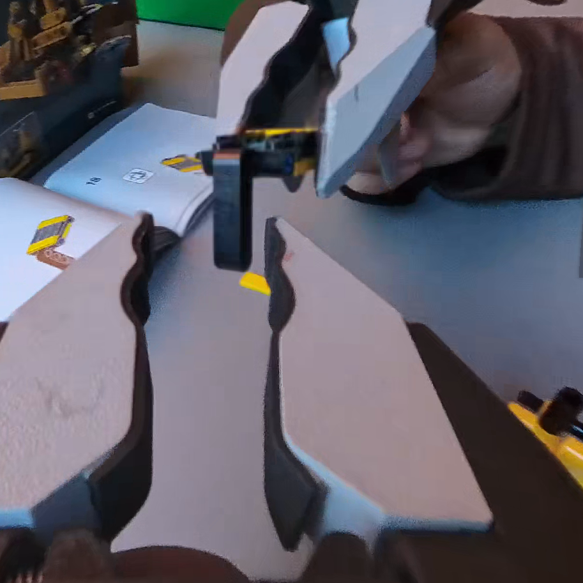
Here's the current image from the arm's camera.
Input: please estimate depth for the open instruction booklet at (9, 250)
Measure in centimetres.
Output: 22.1 centimetres, roughly.
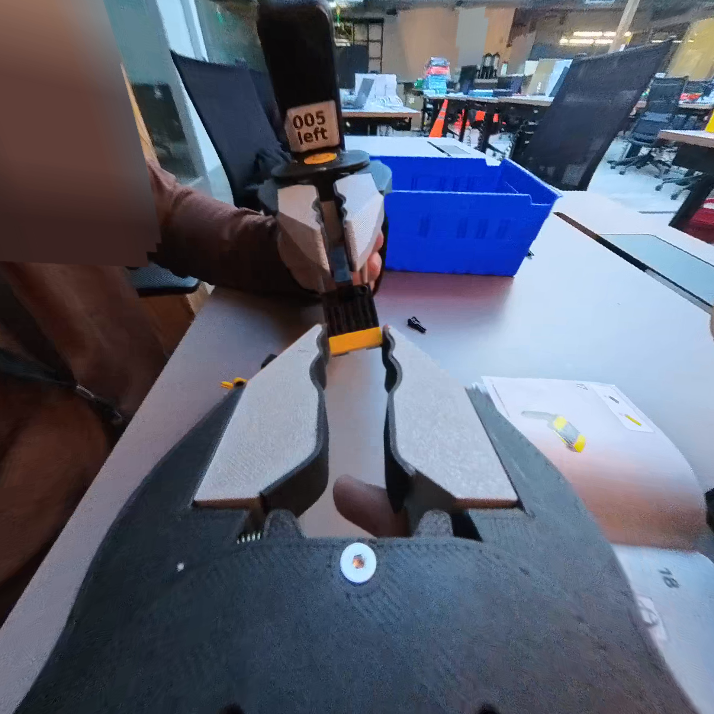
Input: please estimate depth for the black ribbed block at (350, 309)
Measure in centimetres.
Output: 14.2 centimetres, roughly.
